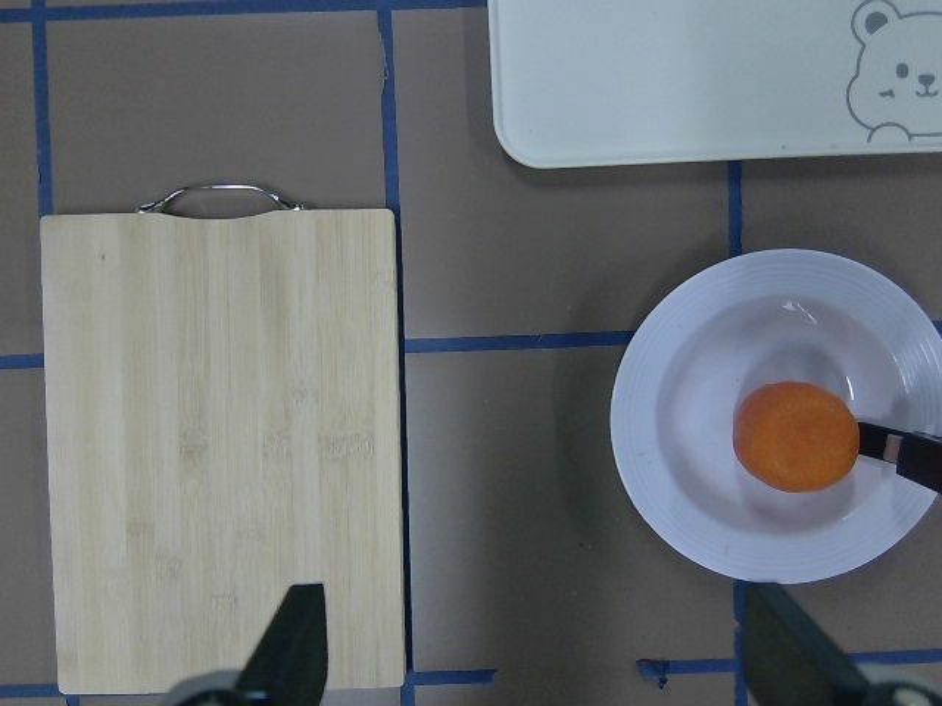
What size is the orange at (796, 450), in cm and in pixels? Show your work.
Real size ≈ 6.7 cm
Edges: (796, 383), (796, 490)
Apparent size = 490 - 383 = 107 px
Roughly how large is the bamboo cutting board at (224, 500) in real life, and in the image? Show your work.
Real size ≈ 31.3 cm
Edges: (218, 221), (228, 668)
Apparent size = √((228 - 218)² + (668 - 221)²) = 447 px
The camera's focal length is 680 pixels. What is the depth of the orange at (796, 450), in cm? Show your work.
Distance from the camera = focal length × real size / apparent size = 680 × 6.7 / 107 = 42.6 cm
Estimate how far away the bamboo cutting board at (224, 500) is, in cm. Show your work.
Distance from the camera = focal length × real size / apparent size = 680 × 31.3 / 447 = 47.6 cm
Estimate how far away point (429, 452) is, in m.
0.49
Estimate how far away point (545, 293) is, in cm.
48.4
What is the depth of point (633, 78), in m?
0.48
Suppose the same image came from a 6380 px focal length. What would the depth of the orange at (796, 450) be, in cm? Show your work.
Distance from the camera = focal length × real size / apparent size = 6380 × 6.7 / 107 = 399.5 cm
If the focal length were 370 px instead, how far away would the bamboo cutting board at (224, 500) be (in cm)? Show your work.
Distance from the camera = focal length × real size / apparent size = 370 × 31.3 / 447 = 25.9 cm
